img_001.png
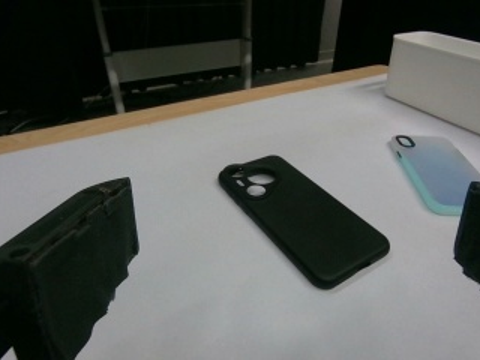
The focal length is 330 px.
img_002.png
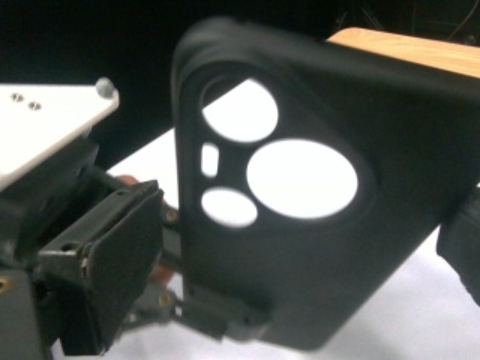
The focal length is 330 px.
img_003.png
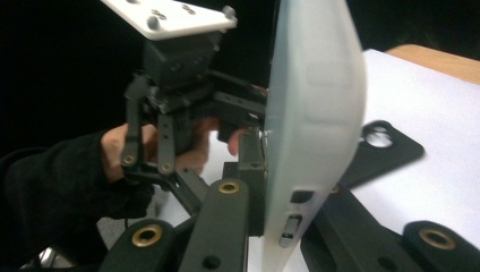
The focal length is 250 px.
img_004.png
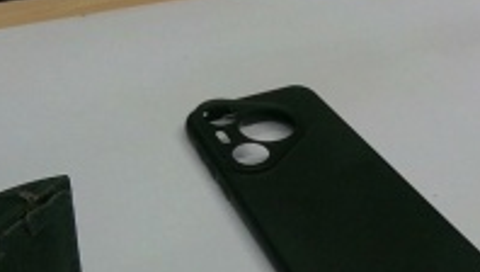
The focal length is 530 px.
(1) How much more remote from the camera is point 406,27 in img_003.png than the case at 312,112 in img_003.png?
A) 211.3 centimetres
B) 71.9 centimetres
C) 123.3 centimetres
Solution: C
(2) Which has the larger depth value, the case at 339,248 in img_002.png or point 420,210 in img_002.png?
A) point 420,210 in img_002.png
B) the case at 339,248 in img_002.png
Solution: B
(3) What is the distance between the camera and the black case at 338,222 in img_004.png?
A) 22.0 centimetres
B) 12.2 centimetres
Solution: A
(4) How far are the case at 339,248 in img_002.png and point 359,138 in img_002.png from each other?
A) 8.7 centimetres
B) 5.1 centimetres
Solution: B
